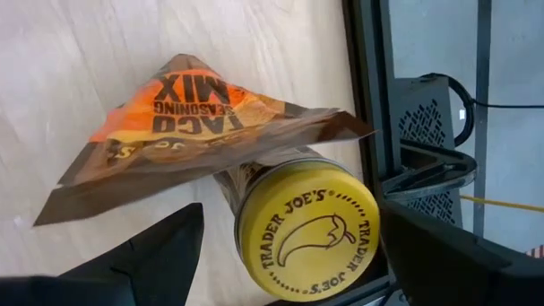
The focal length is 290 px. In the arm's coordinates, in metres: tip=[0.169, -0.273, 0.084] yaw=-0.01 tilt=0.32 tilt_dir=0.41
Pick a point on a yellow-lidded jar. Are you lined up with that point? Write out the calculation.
Yellow-lidded jar: pixel (308, 228)
Where the gripper would land: (287, 212)
Offset right in the image ≈ 0.000 m
Offset up in the image ≈ 0.002 m
Image right, in the arm's axes = (cos(yaw), sin(yaw)) = (cos(-0.01), sin(-0.01)) = (1.000, -0.010)
Image up, in the arm's axes = (-sin(yaw), cos(yaw)) = (0.010, 1.000)
Move = offset right × image right + offset up × image up = 0.000 × (1.000, -0.010) + 0.002 × (0.010, 1.000) = (0.000, 0.002) m
Target = tip + move = (0.169, -0.273) + (0.000, 0.002) = (0.169, -0.271) m
Distance to move = √(0.000² + 0.002²) = 0.002 m
Lined up (within 0.02 m)? 0.002 < 0.02, so yes
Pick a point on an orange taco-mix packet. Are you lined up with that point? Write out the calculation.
Orange taco-mix packet: pixel (194, 126)
Where the gripper would land: (287, 212)
Offset right in the image ≈ -0.031 m
Offset up in the image ≈ 0.032 m
Image right, in the arm's axes = (cos(yaw), sin(yaw)) = (cos(-0.01), sin(-0.01)) = (1.000, -0.010)
Image up, in the arm's axes = (-sin(yaw), cos(yaw)) = (0.010, 1.000)
Move = offset right × image right + offset up × image up = -0.031 × (1.000, -0.010) + 0.032 × (0.010, 1.000) = (-0.031, 0.032) m
Target = tip + move = (0.169, -0.273) + (-0.031, 0.032) = (0.138, -0.241) m
Distance to move = √((-0.031)² + 0.032²) = 0.045 m
Lined up (within 0.02 m)? 0.045 ≥ 0.02, so no
